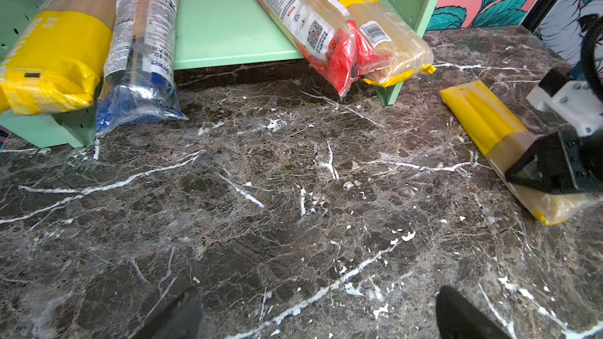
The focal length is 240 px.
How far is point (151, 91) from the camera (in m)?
0.215
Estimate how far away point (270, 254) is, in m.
0.293
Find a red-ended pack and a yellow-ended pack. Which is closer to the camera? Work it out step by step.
Red-ended pack: pixel (310, 16), depth ≈ 27.2 cm
Yellow-ended pack: pixel (52, 66), depth ≈ 21.4 cm
Depths: 21.4 < 27.2
Answer: yellow-ended pack
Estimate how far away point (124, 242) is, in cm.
29.1
